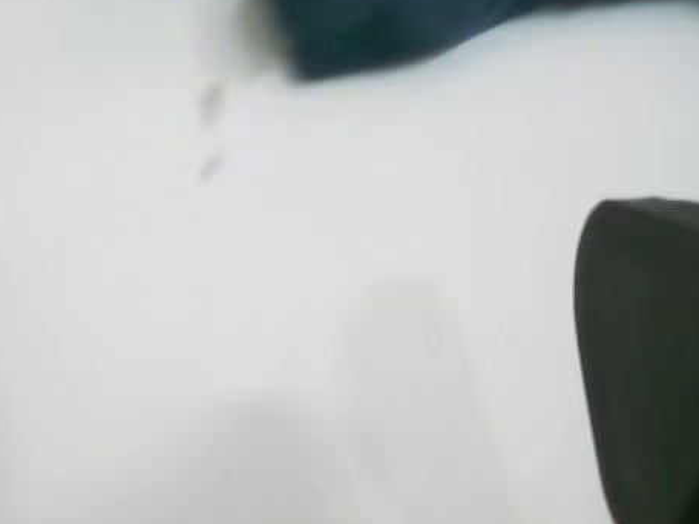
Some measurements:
Q1. is the camera less than 96 mm away from point (103, 190)
A1. No.

Q2. Check which of point (442, 380) and point (29, 158) is farther from the camera. Answer in a sentence.
A2. Comparing point (442, 380) with point (29, 158), the object at greater depth is point (29, 158).

Q3. is point (512, 273) further away than 85 mm from cam
A3. Yes.

